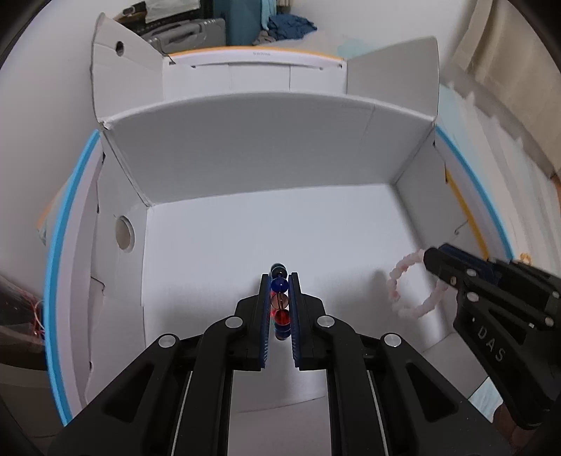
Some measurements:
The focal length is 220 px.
Q: From the camera, how far is the open white box at (245, 158), in cm? Just the number.
A: 19.2
Q: How much more depth does the surface at (320, 50) have than the surface at (128, 143), in cm? Just the number.
A: 46.7
Q: Distance of the surface at (271, 215) from the lens, in cm? Just the number.
A: 22.6
Q: what is distance of the surface at (277, 75) to the camera
(Unit: cm) Just the number.
A: 31.0
